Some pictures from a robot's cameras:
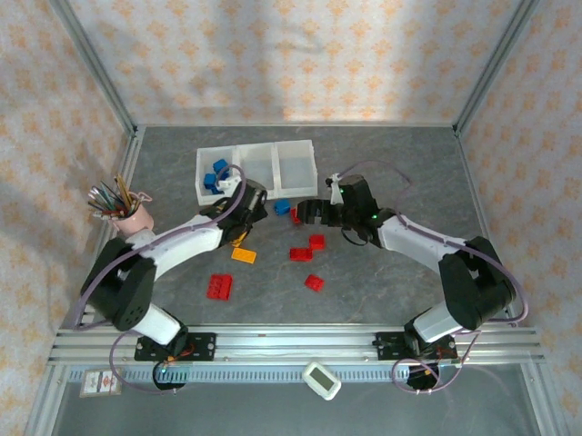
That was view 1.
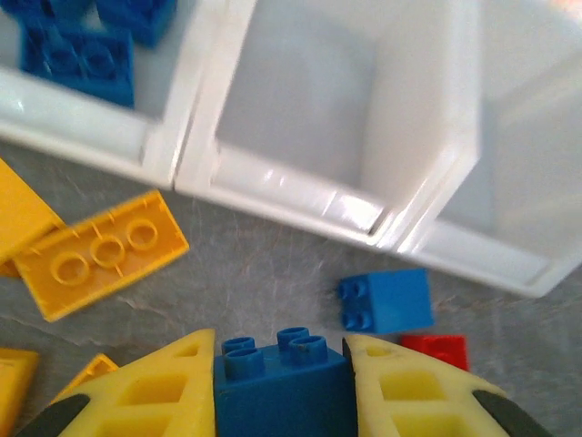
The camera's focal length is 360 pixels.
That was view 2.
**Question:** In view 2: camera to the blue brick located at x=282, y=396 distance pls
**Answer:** About 7.6 cm

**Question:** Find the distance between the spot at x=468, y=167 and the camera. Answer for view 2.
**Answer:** About 17.5 cm

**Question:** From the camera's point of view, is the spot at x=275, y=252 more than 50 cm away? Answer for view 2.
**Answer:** No

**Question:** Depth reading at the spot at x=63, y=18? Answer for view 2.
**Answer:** About 17.6 cm

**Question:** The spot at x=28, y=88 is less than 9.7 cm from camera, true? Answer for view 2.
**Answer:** No

